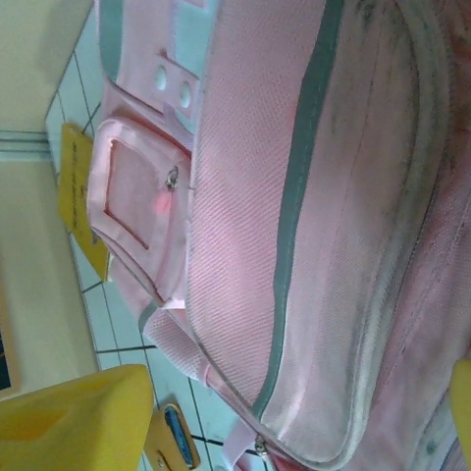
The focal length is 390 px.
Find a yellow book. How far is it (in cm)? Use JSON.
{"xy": [75, 186], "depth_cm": 53.8}
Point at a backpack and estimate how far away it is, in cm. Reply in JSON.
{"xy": [369, 196], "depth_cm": 11.1}
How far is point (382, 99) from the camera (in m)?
0.098
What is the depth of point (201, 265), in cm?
23.2
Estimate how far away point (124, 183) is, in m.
0.329
